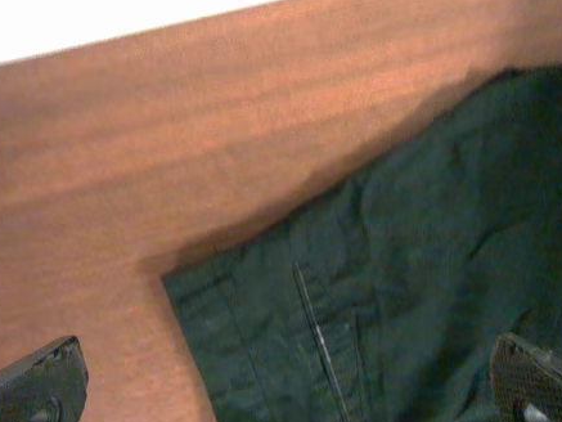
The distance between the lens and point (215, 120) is 41.3cm.
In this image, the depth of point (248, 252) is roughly 37.1cm.
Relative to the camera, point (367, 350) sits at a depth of 34.9cm.
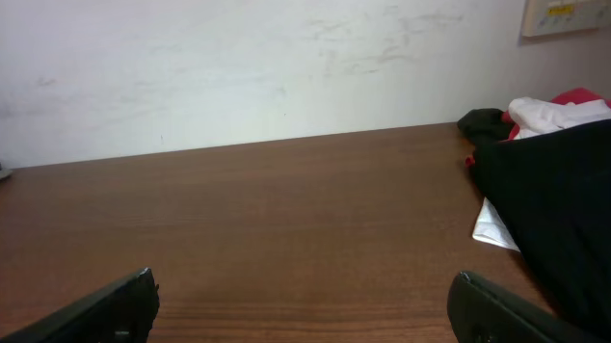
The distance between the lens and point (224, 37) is 55.6cm.
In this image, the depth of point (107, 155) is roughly 68.2cm.
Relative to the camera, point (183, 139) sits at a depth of 65.7cm.
